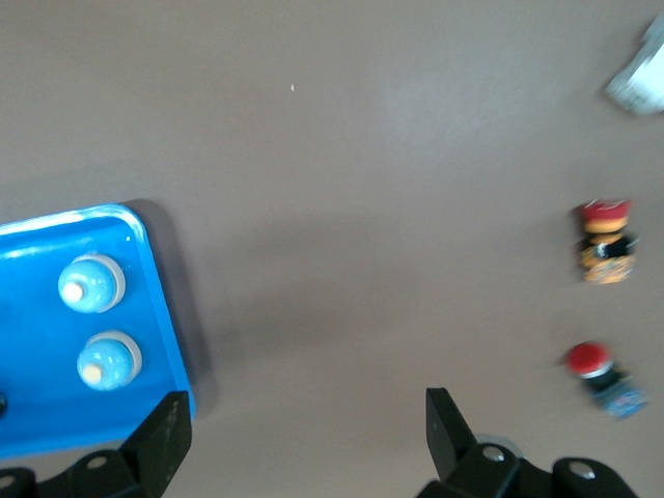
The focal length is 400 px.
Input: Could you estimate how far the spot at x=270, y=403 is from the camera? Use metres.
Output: Approximately 0.466 m
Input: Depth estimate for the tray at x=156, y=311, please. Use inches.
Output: Approximately 16.5 in
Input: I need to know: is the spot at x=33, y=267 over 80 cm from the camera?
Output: Nope
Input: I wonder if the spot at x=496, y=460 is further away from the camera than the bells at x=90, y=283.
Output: Nope
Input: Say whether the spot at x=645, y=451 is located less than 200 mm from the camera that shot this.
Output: Nope
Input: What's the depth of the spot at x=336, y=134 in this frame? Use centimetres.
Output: Approximately 40.4 cm
